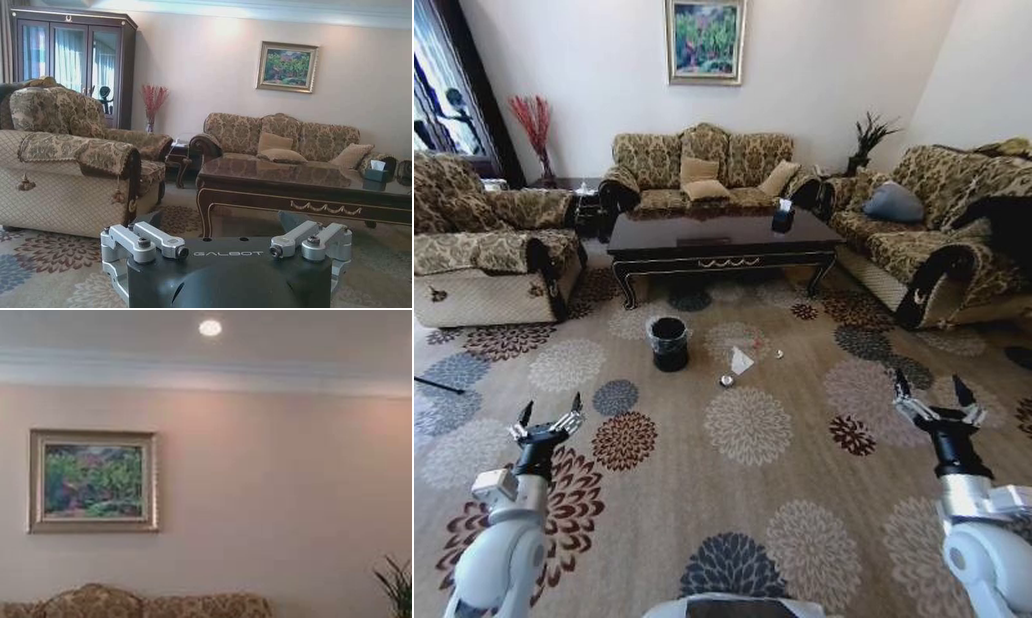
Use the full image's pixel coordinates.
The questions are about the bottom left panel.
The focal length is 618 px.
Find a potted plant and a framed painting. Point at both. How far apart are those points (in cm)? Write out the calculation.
Potted plant: at (409, 593), depth ≈ 386.3 cm
Framed painting: at (92, 478), depth ≈ 383.8 cm
Offset across the image ≈ 211.3 cm
Depth offset = 386.3 - 383.8 = 2.5 cm
Distance = √(offset across the image² + depth offset²) = √(211.3² + 2.5²) = 211.3 cm
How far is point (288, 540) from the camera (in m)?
4.081
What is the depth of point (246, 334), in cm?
379.1
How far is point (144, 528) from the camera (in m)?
3.858
